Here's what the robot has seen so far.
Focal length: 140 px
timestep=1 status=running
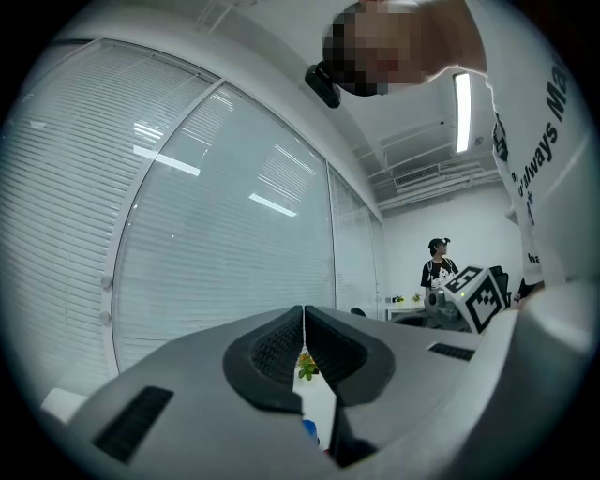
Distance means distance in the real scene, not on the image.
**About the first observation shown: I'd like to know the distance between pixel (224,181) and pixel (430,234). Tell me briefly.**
~300.3 cm

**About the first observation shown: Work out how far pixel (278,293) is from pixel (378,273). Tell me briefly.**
Roughly 161.9 cm.

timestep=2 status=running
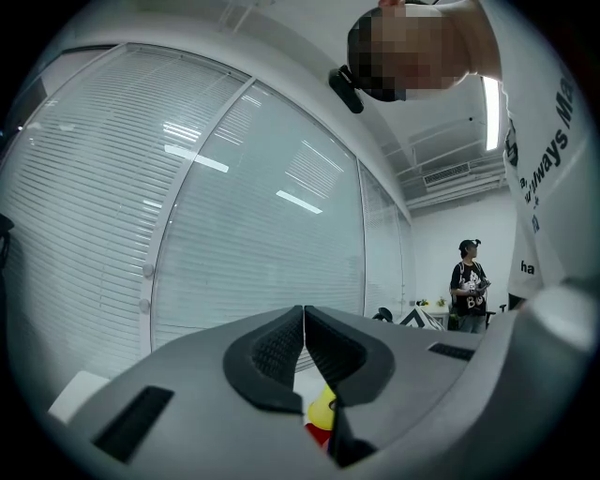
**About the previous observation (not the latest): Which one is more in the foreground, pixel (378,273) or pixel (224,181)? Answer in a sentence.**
Pixel (224,181) is closer.

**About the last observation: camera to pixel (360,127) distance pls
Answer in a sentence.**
That's 146.4 cm.

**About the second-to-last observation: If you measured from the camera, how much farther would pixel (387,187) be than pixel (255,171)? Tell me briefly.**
Approximately 185.5 cm.

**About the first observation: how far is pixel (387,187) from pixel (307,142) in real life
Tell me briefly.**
Estimated: 223.3 cm.

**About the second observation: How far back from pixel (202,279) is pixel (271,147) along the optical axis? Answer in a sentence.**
Pixel (271,147) sits 24.3 cm further back.

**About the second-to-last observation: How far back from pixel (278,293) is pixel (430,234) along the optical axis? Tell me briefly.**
Just about 138.9 cm.

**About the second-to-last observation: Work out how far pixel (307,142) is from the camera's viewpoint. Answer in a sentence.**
It's roughly 103.1 cm from the lens.

